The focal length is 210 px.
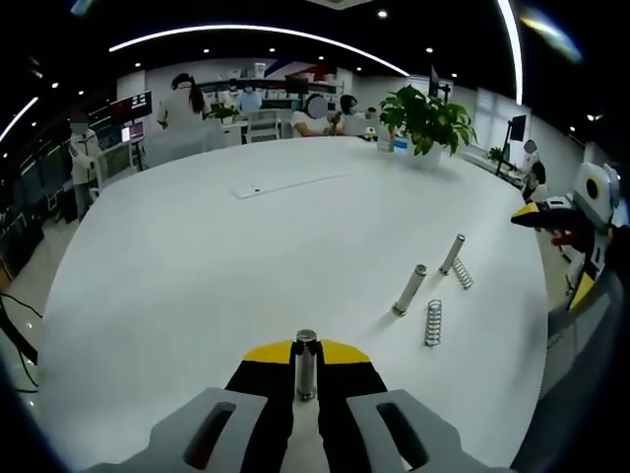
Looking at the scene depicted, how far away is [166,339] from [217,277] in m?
0.09

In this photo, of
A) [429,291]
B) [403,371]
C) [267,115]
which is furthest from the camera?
[267,115]

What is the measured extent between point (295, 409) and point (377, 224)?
0.29m

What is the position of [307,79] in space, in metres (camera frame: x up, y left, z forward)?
(3.445, 0.044, 3.319)

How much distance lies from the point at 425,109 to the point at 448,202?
1.241 feet

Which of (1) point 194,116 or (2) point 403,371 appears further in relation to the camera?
(1) point 194,116

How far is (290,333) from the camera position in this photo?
17.1cm

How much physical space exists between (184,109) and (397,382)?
246.6 cm

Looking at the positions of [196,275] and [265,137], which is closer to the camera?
[196,275]

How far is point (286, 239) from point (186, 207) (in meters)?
0.23

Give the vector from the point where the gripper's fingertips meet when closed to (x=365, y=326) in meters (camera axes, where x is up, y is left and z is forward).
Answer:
(-0.018, -0.049, 0.063)

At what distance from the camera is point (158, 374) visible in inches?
4.63

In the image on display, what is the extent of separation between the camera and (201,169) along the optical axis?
1.862 ft

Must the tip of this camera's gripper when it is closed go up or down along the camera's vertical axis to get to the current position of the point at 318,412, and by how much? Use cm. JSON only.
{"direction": "down", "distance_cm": 6.4}

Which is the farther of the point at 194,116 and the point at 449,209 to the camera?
the point at 194,116

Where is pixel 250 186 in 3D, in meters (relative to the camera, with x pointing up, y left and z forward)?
(0.129, 0.132, 0.437)

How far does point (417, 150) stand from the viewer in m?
0.63

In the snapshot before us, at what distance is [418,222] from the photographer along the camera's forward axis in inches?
13.58

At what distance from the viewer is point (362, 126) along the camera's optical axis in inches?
55.26

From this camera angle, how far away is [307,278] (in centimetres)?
22.7

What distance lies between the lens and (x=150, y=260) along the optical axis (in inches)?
9.08

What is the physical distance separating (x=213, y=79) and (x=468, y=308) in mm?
5843

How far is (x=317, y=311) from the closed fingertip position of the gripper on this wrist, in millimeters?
77

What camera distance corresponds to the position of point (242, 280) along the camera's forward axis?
22.0cm

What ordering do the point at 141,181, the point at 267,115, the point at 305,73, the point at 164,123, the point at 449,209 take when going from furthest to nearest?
the point at 305,73, the point at 267,115, the point at 164,123, the point at 141,181, the point at 449,209

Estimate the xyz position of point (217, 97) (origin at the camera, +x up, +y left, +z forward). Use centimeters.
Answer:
(361.9, 227.1, 376.3)

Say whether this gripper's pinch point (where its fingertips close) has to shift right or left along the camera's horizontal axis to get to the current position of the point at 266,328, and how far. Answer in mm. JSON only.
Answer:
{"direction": "left", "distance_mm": 43}
